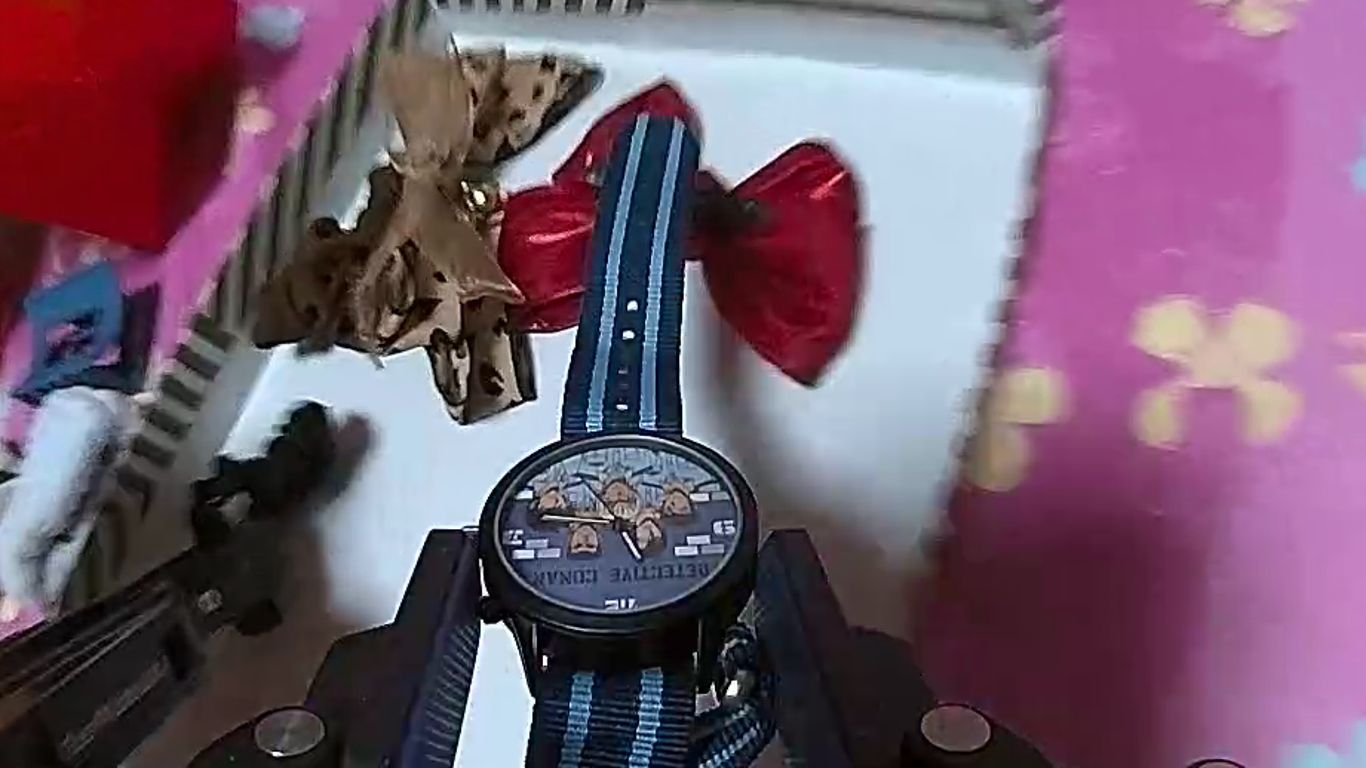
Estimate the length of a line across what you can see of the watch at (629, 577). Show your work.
Physical size ≈ 3.3 cm
Opposite edges: (487, 593), (753, 564)
Apparent size = √((753 − 487)² + (593 − 564)²) = 268 px
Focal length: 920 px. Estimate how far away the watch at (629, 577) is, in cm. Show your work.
Depth = focal length × physical size / apparent size = 920 × 3.3 / 268 = 11.3 cm
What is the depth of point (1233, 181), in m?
0.198
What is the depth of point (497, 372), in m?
0.249
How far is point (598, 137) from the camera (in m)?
0.263
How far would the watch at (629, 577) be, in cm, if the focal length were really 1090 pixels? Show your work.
Depth = focal length × physical size / apparent size = 1090 × 3.3 / 268 = 13.4 cm
